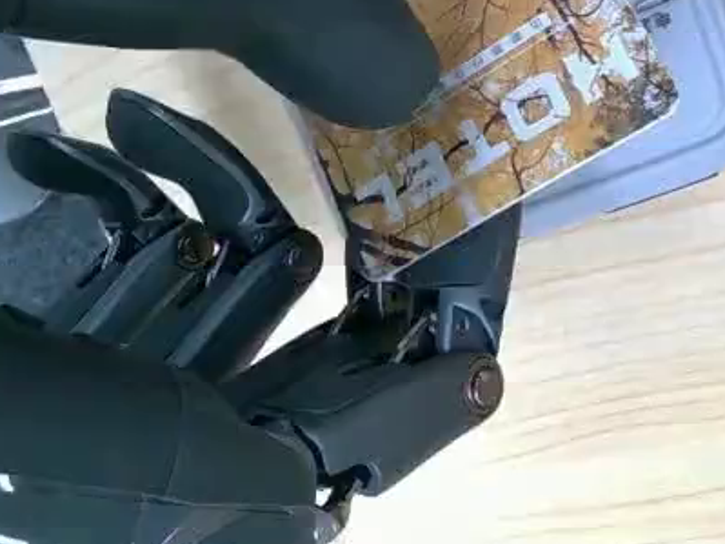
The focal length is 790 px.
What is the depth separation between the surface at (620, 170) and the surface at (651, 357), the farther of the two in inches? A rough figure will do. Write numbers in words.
One inch

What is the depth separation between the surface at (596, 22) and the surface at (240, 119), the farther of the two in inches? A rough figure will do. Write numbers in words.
Three inches

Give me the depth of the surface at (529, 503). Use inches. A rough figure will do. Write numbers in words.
Eight inches

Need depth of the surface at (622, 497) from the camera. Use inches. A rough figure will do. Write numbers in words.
Eight inches

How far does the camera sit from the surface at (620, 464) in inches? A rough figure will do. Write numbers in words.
Eight inches

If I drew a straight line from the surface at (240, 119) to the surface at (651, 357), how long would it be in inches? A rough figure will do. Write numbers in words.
Five inches

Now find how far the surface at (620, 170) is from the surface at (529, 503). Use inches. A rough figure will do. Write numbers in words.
Four inches

